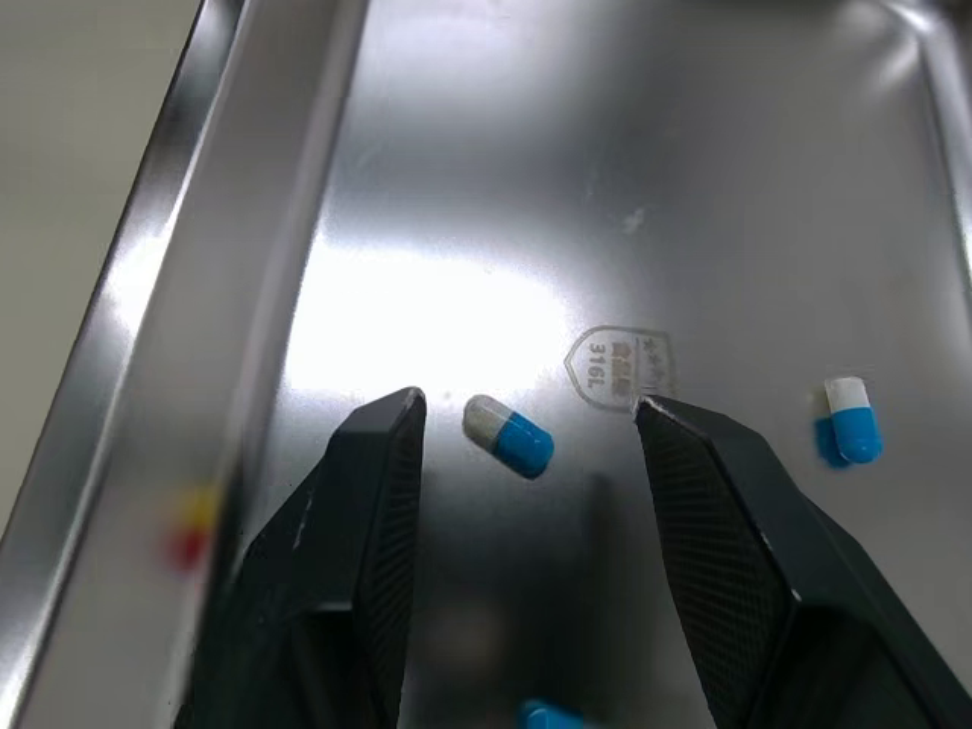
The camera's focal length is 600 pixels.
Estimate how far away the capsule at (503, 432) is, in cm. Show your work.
Physical size ≈ 1.9 cm
Edge pixels: (465, 405), (547, 463)
Size in the image = sqrt((547 - 465)^2 + (463 - 405)^2) = 100 px
Depth = focal length * physical size / size in the image = 600 * 1.9 / 100 = 11.4 cm
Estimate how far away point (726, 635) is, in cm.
7.0
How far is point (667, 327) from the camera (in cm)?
12.7
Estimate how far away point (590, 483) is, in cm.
11.4
